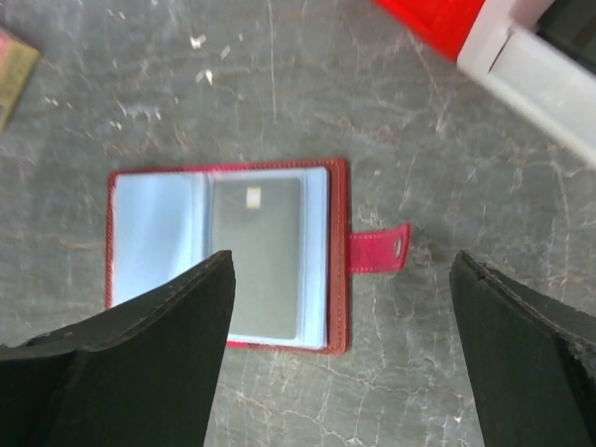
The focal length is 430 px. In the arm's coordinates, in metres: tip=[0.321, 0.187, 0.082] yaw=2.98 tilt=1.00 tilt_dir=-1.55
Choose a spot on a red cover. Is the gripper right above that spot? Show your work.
Red cover: at (368, 253)
Where the gripper would land: (384, 255)
Offset right in the picture ≈ -0.008 m
Offset up in the picture ≈ 0.002 m
Picture right, in the arm's axes = (cos(yaw), sin(yaw)) = (cos(2.98), sin(2.98)) = (-0.987, 0.161)
Picture up, in the arm's axes = (-sin(yaw), cos(yaw)) = (-0.161, -0.987)
Move = offset right × picture right + offset up × picture up = -0.008 × (-0.987, 0.161) + 0.002 × (-0.161, -0.987) = (0.008, -0.003) m
New position = tip + move = (0.321, 0.187) + (0.008, -0.003) = (0.329, 0.184) m
Distance to move = √(0.008² + (-0.003)²) = 0.009 m
Lined up (within 0.02 m)? 0.009 < 0.02, so yes
